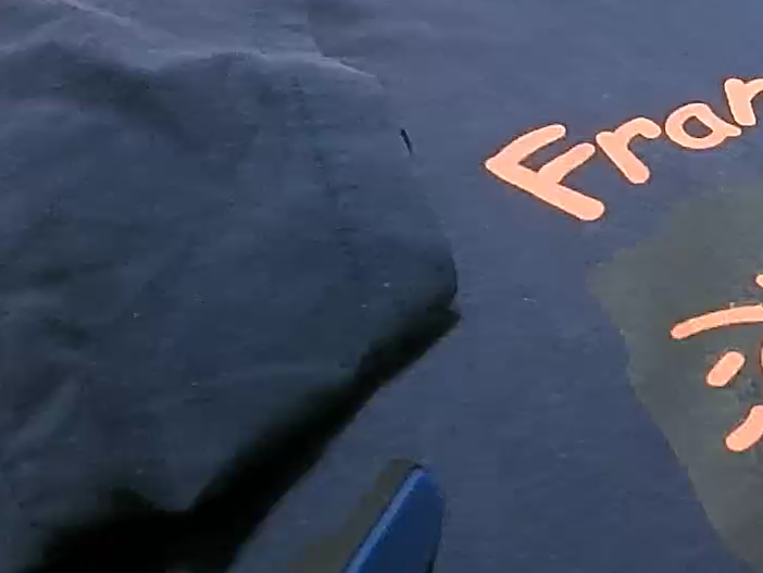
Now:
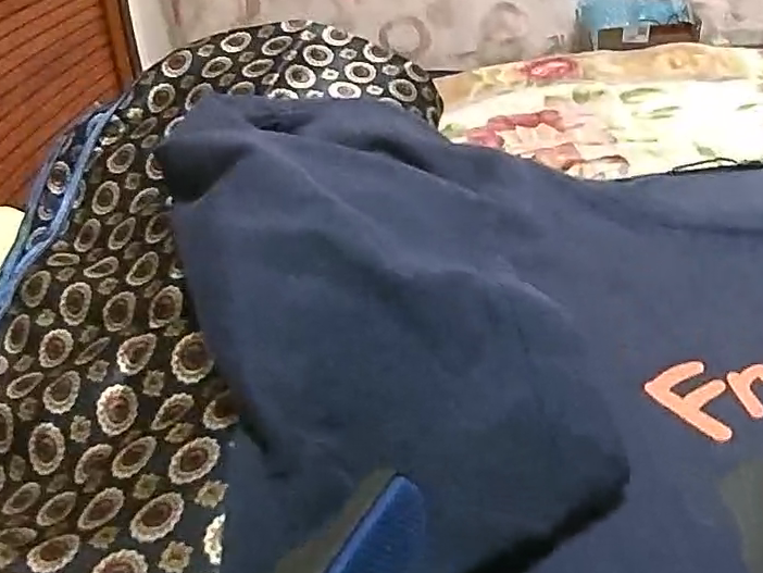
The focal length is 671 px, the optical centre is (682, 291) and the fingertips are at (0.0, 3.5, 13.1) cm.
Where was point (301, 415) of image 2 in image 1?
[8, 273]
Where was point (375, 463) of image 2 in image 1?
[115, 321]
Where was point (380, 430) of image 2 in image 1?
[120, 273]
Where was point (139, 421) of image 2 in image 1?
out of view
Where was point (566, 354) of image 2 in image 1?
[369, 130]
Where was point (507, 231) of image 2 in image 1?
[323, 15]
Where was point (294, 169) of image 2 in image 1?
out of view
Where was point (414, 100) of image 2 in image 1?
out of view
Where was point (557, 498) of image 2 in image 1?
[358, 330]
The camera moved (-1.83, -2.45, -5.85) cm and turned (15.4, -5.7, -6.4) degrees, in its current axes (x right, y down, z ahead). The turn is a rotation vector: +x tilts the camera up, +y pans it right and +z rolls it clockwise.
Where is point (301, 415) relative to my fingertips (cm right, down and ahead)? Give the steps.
Same point in image 1: (8, 273)
Lens distortion: too large to triangulate
Depth by eye: about 14.0 cm
Right of the camera: about -9.1 cm
Down from the camera: about 3.0 cm
From the fingertips = (right, down, depth) - fingertips = (-9.1, 3.0, 14.0) - (0.0, 3.5, 13.1) = (-9.1, -0.5, 0.9) cm
Would the fingertips close on that exact spot? no
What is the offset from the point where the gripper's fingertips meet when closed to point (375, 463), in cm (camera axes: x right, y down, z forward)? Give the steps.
Same point in image 1: (115, 321)
Lens distortion: too large to triangulate
Depth by eye: about 14.9 cm
Right of the camera: about -7.6 cm
Down from the camera: about 4.2 cm
From the fingertips = (right, down, depth) - fingertips = (-7.6, 4.2, 14.9) - (0.0, 3.5, 13.1) = (-7.6, 0.7, 1.8) cm
Would the fingertips close on that exact spot? no
